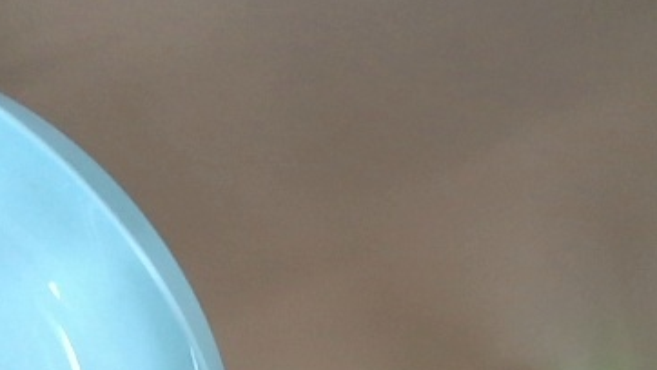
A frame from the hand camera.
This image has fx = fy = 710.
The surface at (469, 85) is 0.0 inches above the table.
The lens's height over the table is 19.5 inches.
